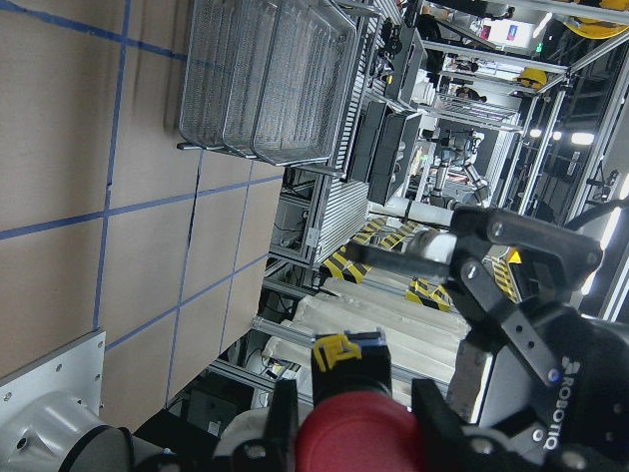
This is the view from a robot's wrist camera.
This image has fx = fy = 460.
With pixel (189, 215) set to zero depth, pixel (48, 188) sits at -0.333 metres.
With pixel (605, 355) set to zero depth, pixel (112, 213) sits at 0.495 metres.
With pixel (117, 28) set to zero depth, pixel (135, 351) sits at 0.262 metres.
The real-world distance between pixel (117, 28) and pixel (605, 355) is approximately 0.635 metres.
